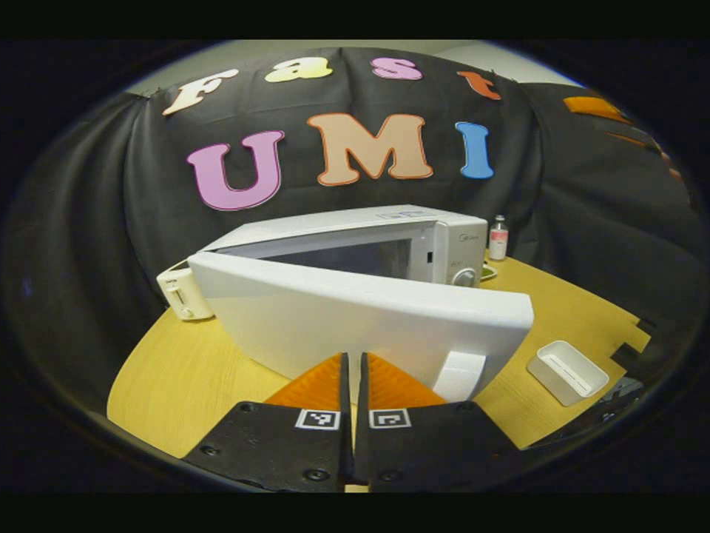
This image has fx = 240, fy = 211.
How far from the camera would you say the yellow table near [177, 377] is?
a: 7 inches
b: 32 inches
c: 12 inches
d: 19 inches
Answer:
c
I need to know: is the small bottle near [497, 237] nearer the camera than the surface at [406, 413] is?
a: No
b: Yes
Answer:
a
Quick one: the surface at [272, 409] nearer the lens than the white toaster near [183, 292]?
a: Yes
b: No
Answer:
a
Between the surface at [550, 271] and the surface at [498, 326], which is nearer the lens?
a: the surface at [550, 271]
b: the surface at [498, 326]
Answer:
b
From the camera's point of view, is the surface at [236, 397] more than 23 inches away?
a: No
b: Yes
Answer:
a
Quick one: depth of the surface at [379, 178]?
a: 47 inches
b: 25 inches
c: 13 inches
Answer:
b
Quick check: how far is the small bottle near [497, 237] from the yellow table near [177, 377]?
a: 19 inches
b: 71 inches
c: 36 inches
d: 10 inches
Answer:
c
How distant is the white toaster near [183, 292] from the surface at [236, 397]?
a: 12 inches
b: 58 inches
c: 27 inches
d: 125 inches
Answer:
a
